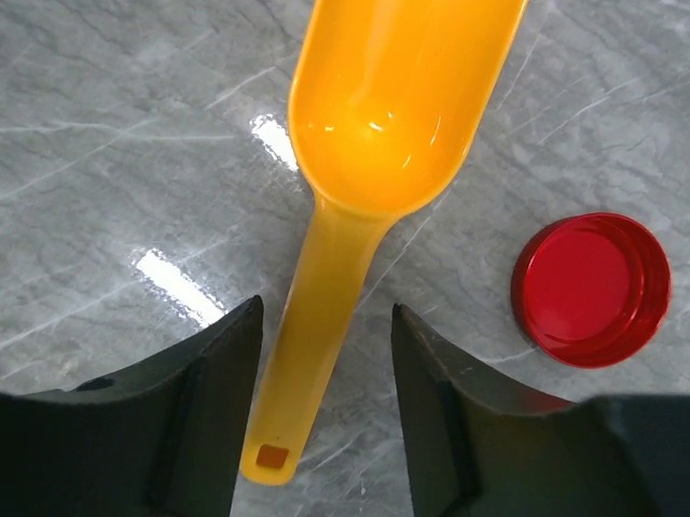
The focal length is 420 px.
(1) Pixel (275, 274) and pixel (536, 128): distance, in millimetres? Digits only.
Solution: 124
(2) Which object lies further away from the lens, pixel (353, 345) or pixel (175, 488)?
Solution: pixel (353, 345)
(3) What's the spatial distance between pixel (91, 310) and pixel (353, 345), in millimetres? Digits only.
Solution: 107
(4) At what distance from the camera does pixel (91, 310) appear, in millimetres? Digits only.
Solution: 168
